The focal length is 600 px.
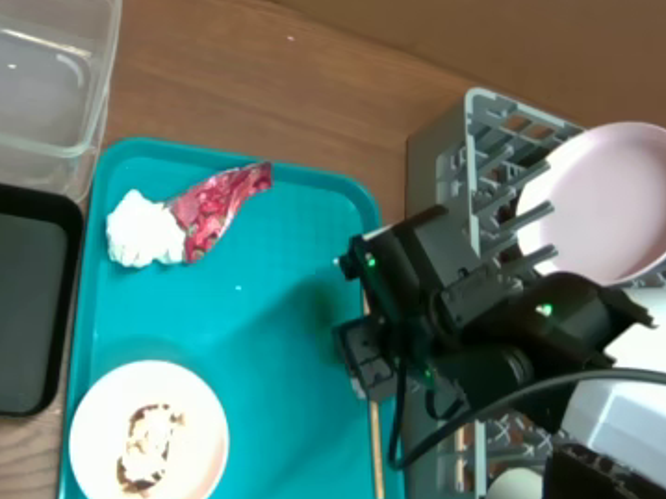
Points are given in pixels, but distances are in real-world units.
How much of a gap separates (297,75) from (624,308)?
1.538 feet

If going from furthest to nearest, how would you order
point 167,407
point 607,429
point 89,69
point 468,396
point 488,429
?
point 488,429, point 89,69, point 167,407, point 468,396, point 607,429

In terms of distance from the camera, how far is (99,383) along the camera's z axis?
45.2cm

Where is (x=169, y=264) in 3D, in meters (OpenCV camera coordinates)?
(-0.152, 0.014, 0.547)

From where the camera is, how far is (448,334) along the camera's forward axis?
39.1 centimetres

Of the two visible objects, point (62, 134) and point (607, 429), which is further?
point (62, 134)

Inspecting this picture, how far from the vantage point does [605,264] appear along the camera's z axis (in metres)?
0.684

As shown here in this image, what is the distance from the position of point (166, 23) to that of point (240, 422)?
0.433 meters

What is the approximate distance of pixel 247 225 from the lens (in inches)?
23.64

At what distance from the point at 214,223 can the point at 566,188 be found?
0.407 meters

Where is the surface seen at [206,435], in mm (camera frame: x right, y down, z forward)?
(-102, 149, 475)

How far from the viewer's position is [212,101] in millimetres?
638

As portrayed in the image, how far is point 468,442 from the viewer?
0.512 metres

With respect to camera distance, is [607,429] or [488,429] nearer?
[607,429]

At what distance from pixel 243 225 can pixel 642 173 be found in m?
0.438

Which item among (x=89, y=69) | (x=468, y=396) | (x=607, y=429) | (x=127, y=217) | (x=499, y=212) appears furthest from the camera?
(x=499, y=212)

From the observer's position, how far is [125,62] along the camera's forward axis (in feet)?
1.988

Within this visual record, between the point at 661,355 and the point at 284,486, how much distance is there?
323 mm

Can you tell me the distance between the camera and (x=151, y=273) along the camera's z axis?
1.757ft

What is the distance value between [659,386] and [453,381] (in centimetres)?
11.1

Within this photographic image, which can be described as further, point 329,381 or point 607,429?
point 329,381

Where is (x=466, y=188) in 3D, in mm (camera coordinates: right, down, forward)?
(130, -61, 620)

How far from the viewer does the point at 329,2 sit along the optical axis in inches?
28.87
